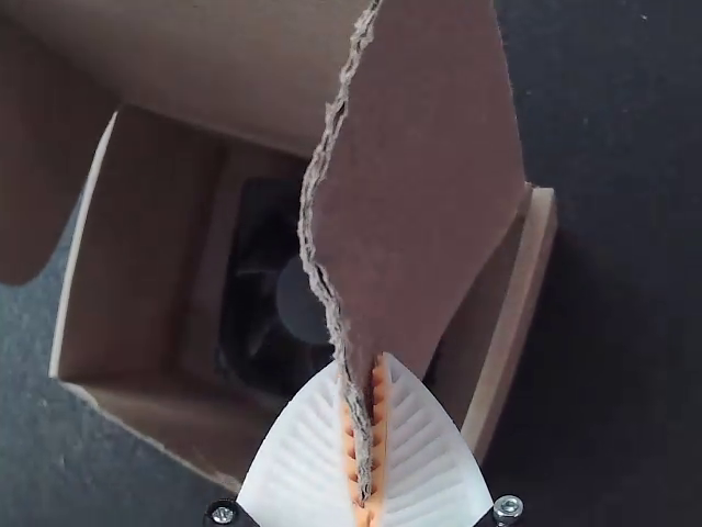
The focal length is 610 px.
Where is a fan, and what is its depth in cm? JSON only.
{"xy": [274, 337], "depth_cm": 26.3}
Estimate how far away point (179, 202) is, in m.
0.27
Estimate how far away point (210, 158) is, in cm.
28.5
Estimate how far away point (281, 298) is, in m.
0.25
